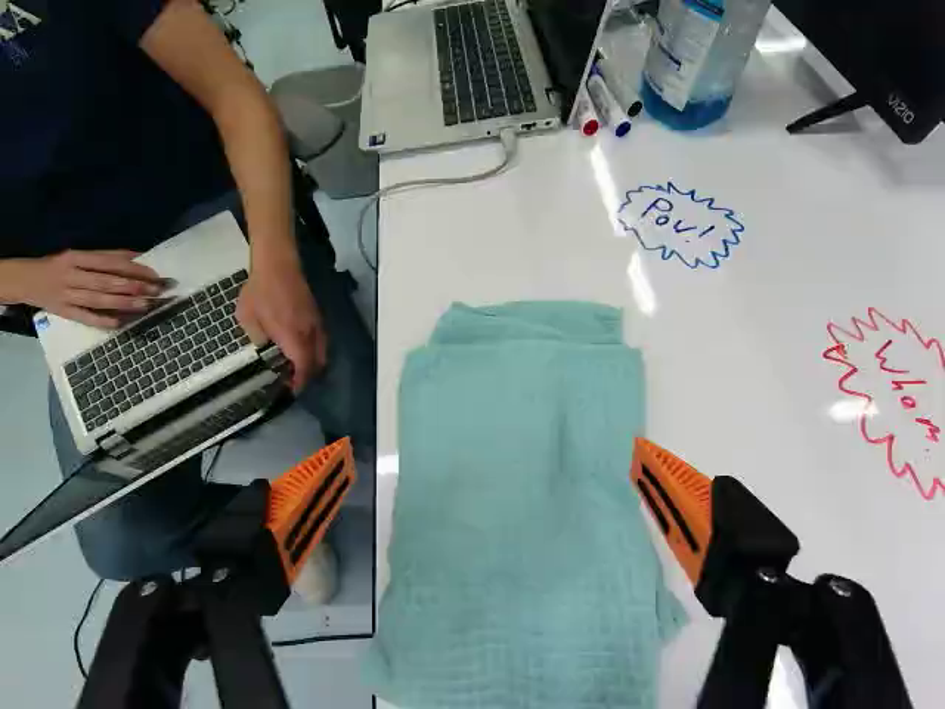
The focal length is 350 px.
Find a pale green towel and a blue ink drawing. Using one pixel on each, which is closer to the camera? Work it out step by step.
Pale green towel: pixel (517, 488), depth ≈ 22.0 cm
Blue ink drawing: pixel (681, 226), depth ≈ 31.4 cm
Depths: 22.0 < 31.4
Answer: pale green towel
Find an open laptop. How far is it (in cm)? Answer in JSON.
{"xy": [169, 347], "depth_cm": 45.0}
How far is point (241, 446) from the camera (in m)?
1.10
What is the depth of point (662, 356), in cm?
26.5
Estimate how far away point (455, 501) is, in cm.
22.1
